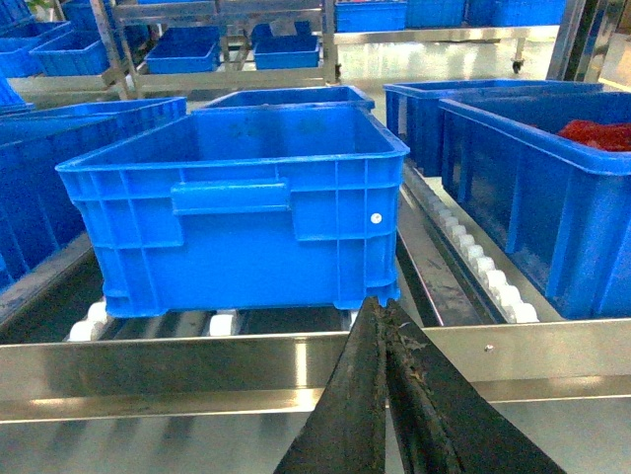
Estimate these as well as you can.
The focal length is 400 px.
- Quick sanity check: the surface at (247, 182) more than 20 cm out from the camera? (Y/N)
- Y
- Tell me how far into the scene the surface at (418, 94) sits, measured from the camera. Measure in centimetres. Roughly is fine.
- 78 cm
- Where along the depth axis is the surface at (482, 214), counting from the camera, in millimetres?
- 585 mm
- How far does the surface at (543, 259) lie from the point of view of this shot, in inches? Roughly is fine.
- 16 in
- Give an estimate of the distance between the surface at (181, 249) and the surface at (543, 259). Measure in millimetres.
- 365 mm
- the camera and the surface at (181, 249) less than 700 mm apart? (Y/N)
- Y
